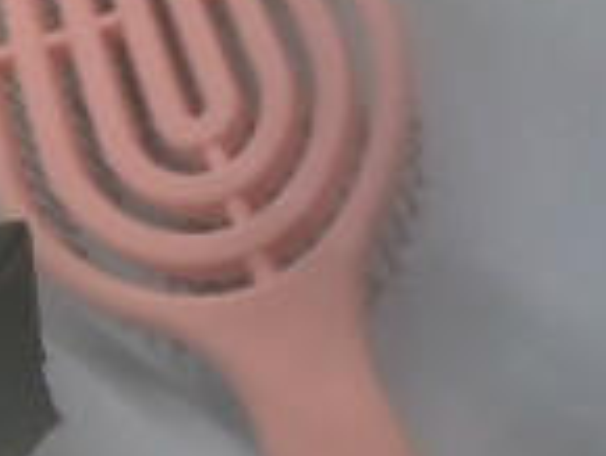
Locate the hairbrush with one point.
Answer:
(185, 102)

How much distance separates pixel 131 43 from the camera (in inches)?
6.14

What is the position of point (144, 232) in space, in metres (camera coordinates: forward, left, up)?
(0.144, 0.025, -0.001)

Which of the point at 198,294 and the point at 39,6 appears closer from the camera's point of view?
the point at 198,294

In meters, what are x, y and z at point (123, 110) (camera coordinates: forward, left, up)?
(0.150, 0.029, 0.019)

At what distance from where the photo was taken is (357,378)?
0.438 ft

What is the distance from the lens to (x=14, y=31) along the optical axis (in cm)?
16.1

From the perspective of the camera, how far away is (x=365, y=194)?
13.9 cm

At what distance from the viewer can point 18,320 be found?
0.090 metres

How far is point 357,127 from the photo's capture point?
144 mm

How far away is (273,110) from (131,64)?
1.22 inches

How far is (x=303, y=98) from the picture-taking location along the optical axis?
0.487ft

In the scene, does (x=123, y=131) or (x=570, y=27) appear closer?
(x=123, y=131)

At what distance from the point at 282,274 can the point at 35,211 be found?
1.66 inches

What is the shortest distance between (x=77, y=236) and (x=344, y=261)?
0.049m

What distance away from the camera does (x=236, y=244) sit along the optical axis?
0.141 m

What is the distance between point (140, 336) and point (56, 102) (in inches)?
1.77
